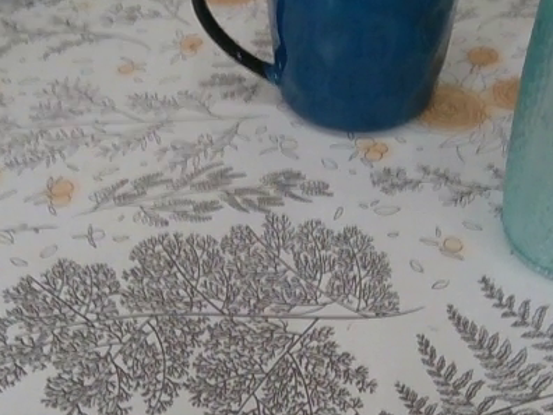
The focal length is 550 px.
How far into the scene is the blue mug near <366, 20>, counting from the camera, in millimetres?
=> The depth is 224 millimetres.
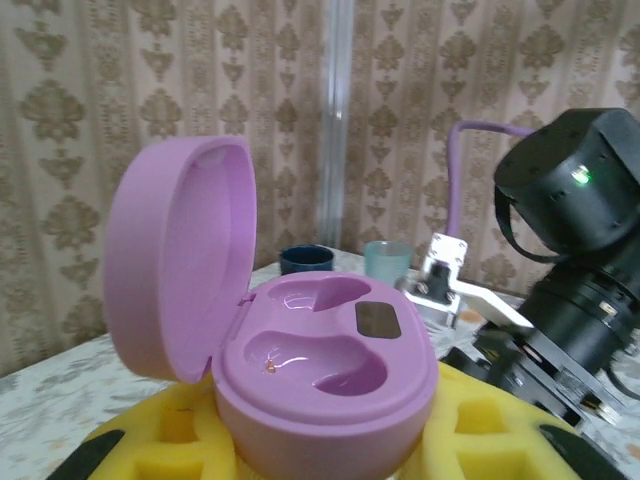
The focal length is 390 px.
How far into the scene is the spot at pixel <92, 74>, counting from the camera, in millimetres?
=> The depth is 475 millimetres.
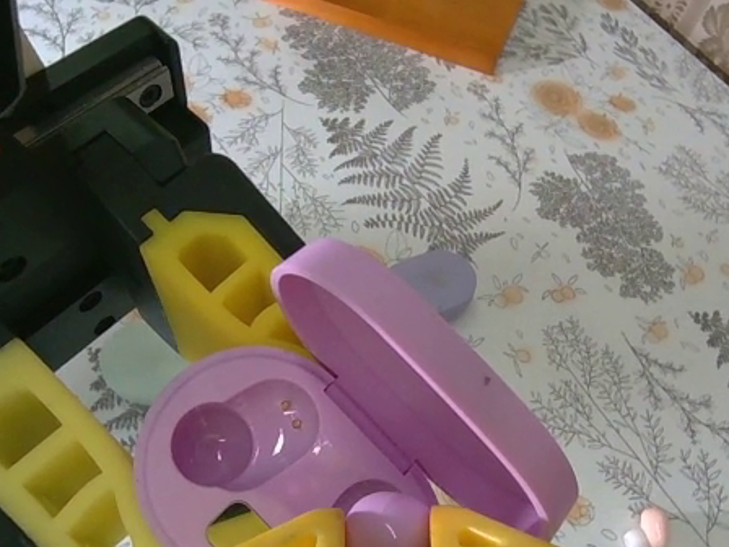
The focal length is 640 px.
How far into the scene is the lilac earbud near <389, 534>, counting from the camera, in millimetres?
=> The depth is 85 millimetres.
